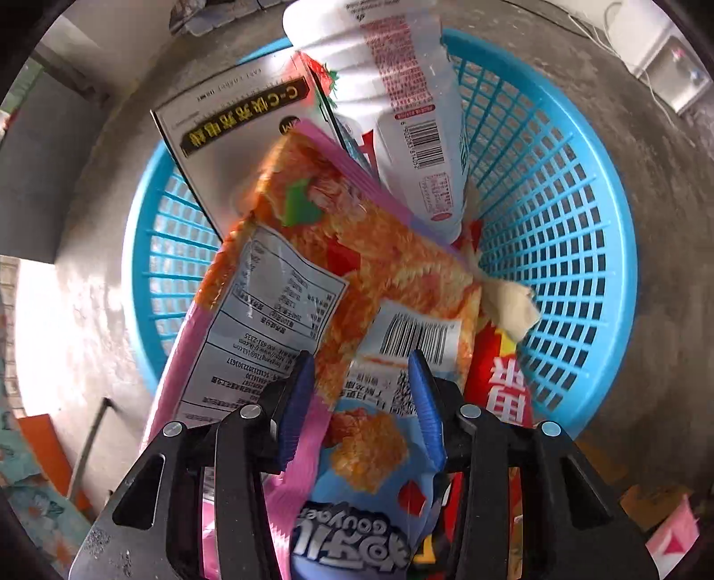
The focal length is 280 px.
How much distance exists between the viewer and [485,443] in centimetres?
6.3

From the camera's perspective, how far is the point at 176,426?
6.3cm

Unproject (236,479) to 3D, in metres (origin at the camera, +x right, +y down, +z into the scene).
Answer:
(-0.030, 0.043, 0.047)

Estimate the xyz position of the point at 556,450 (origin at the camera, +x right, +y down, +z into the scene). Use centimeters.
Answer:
(5.5, 4.5, 5.5)

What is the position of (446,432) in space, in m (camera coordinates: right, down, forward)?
(0.024, 0.041, 0.072)

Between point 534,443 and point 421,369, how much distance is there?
53 millimetres

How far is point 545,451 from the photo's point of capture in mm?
56

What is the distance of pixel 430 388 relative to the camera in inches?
3.61

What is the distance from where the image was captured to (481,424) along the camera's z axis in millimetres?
70

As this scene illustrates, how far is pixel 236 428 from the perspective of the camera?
2.55 inches

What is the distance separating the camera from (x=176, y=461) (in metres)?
0.05

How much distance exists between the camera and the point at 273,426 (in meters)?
0.07

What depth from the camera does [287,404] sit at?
0.262 ft
